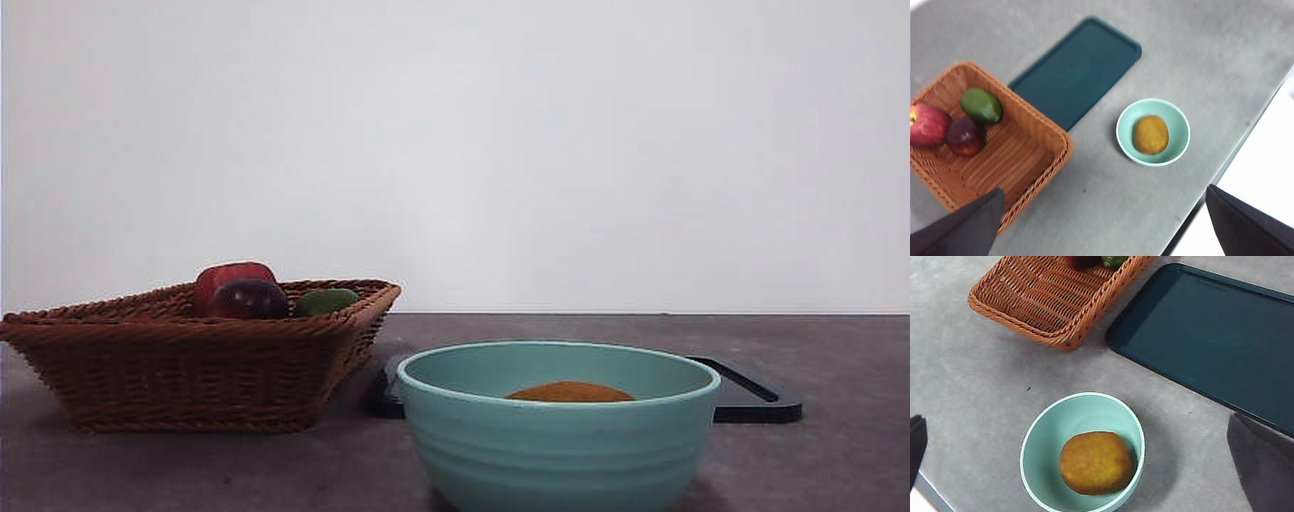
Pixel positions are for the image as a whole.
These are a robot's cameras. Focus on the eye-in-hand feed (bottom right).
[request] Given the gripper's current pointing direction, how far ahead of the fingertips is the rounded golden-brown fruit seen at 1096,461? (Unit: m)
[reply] Looks like 0.210 meters.
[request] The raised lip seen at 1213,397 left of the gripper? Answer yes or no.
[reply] no
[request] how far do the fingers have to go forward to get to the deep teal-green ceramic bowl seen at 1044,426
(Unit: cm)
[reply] Roughly 25.7 centimeters.
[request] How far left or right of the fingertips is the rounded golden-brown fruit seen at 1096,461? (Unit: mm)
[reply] 18 millimeters right.
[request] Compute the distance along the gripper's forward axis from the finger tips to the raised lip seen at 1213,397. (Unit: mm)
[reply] Something like 273 millimeters.
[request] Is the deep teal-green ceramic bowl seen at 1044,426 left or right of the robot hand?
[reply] That's left.
